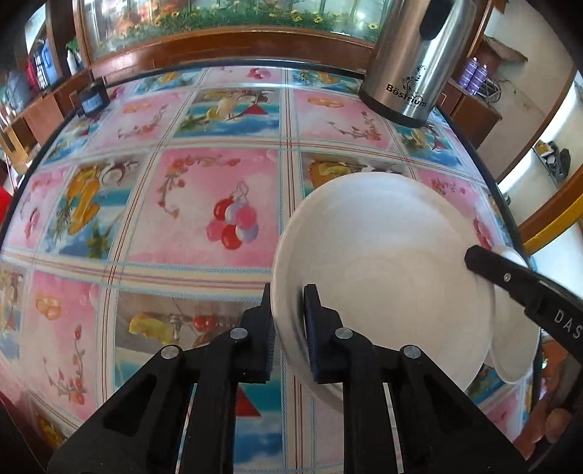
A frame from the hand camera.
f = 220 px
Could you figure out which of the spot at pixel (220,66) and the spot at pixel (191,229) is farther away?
spot at pixel (220,66)
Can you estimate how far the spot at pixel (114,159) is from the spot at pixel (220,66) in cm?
27.0
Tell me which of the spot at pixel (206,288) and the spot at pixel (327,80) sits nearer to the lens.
spot at pixel (206,288)
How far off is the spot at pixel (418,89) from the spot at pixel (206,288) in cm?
35.3
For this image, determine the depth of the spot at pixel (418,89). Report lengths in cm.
22.6
